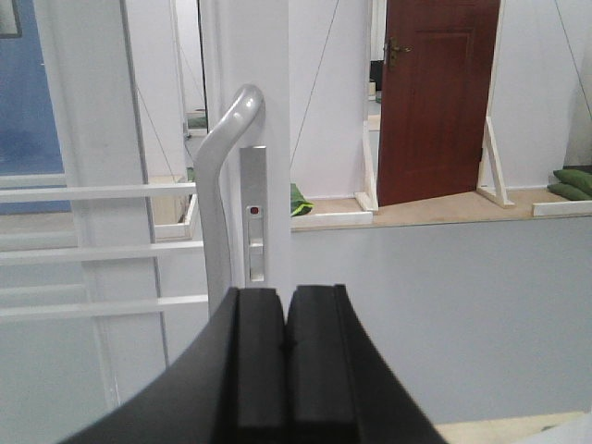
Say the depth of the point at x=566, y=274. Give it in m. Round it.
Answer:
2.26
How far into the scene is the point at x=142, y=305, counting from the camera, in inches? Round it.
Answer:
20
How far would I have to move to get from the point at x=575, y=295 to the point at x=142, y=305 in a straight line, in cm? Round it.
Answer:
218
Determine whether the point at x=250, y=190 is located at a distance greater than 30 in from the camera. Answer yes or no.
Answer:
no
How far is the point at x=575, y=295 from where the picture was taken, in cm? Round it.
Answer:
208
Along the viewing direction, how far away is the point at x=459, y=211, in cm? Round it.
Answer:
305
